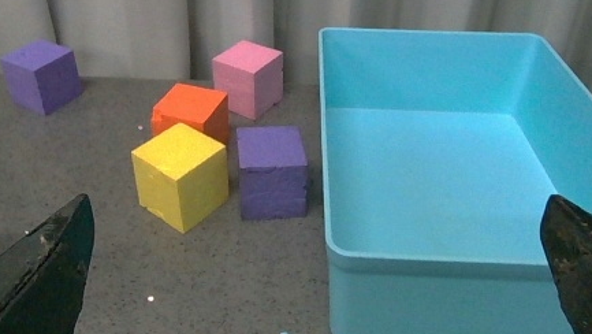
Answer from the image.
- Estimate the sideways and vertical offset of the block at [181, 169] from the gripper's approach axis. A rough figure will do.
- Left 8 centimeters / down 21 centimeters
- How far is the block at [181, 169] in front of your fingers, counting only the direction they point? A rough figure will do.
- 28 centimeters
